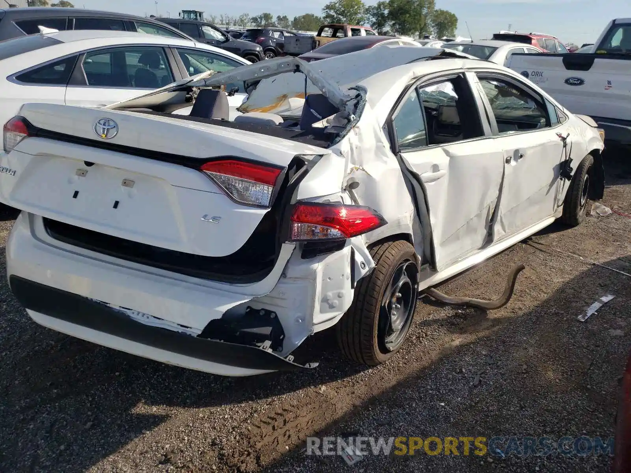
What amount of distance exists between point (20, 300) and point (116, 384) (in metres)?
0.63

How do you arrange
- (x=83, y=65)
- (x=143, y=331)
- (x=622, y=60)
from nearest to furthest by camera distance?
(x=143, y=331)
(x=83, y=65)
(x=622, y=60)

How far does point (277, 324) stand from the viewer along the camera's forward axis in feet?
7.14

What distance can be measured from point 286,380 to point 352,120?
4.61ft

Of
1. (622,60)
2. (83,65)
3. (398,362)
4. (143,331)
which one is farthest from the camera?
(622,60)

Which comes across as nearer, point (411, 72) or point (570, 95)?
point (411, 72)

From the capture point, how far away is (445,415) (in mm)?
2576

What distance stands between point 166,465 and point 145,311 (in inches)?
26.3

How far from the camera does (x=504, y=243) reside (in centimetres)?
397

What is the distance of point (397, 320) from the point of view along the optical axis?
2996mm

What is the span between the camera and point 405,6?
51.0m

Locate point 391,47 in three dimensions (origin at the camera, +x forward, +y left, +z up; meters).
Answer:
(3.49, -0.50, 1.25)

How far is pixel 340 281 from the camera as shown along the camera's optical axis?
88.6 inches

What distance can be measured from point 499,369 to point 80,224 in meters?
2.30

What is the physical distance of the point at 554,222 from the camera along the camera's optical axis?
17.6 feet

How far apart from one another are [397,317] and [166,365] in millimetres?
1310

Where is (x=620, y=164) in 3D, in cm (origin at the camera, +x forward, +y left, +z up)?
(817, -474, 111)

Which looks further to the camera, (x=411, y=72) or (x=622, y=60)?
(x=622, y=60)

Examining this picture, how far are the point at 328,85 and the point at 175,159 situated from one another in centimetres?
105

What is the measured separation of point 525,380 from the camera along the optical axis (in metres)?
2.86

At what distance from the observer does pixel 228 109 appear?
319 cm

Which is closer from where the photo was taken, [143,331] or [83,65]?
[143,331]

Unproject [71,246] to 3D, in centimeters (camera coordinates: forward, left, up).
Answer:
(241, 112, -5)
